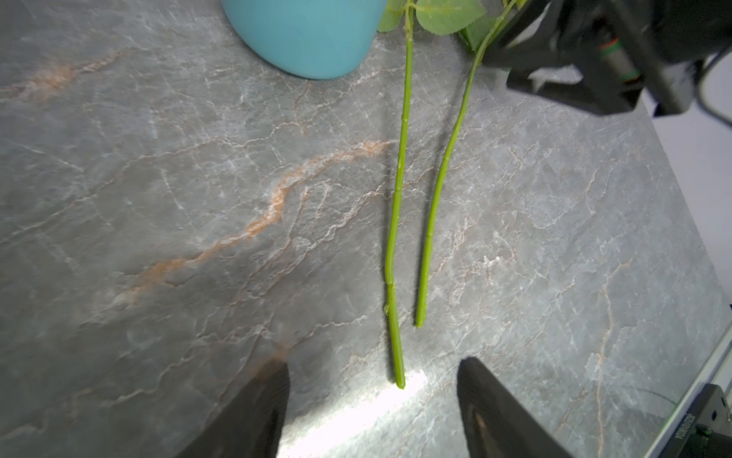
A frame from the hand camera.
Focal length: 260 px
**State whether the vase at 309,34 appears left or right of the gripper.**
Left

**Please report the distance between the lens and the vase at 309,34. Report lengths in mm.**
143 mm

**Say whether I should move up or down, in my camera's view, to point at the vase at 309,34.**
Up

